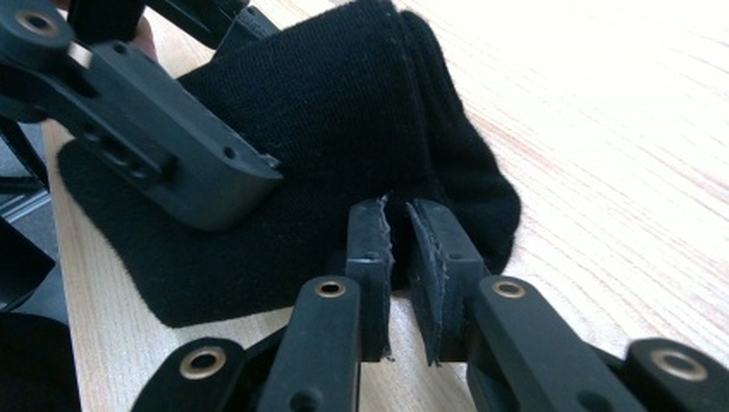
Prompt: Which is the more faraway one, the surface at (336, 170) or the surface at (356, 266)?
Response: the surface at (336, 170)

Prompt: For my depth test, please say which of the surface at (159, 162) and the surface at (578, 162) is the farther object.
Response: the surface at (578, 162)

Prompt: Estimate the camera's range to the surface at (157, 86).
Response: about 6.2 cm

